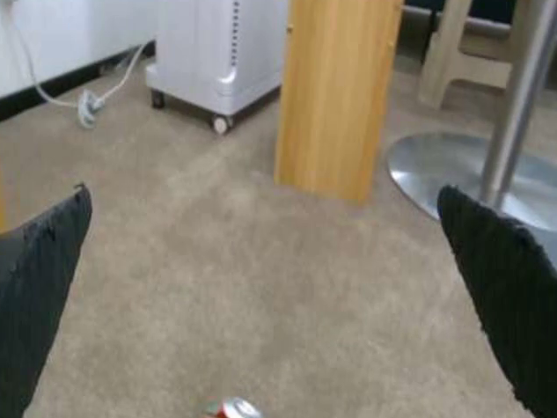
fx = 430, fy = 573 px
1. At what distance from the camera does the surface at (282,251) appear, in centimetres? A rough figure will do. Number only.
88
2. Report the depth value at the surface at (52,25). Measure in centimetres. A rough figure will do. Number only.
127
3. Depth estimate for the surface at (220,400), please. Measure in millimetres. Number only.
607
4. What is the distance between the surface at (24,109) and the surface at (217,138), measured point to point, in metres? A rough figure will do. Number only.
0.62
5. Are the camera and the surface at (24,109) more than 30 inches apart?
Yes.
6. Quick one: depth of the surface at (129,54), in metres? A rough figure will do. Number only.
1.63
